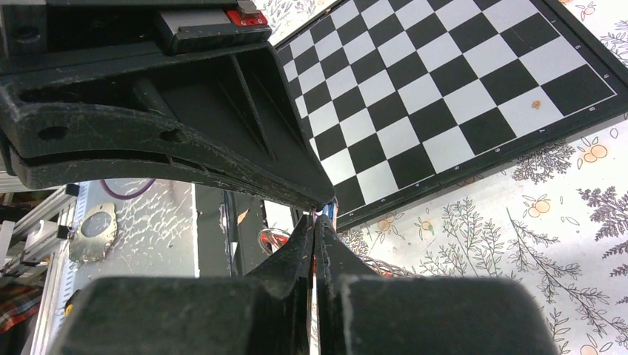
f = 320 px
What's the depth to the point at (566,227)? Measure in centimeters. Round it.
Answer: 25
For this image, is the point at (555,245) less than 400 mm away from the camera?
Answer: Yep
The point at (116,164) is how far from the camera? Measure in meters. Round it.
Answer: 0.12
